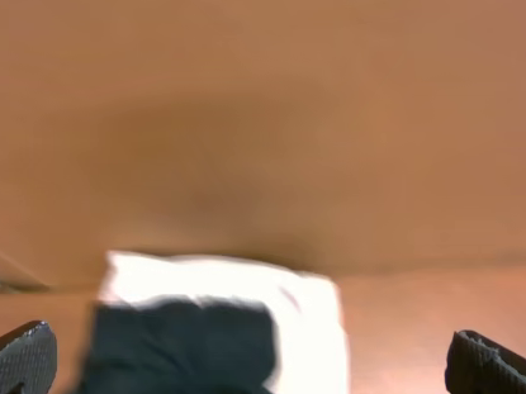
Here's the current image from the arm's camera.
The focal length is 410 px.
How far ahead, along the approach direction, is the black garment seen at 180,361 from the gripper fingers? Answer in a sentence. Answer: Only counting the approach direction, the black garment seen at 180,361 is forward of the fingertip plane by 22.0 cm.
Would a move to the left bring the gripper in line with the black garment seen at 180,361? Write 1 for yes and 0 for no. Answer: 1
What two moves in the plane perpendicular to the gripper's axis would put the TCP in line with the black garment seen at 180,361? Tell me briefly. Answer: Go 7.1 cm left and 24.8 cm down.
